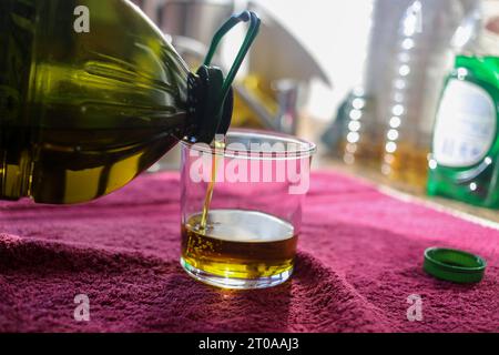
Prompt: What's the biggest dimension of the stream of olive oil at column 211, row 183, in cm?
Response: 5.4 cm

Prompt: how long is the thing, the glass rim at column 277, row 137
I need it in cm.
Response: 8.0 cm

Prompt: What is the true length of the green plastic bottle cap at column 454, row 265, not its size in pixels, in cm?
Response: 3.7 cm

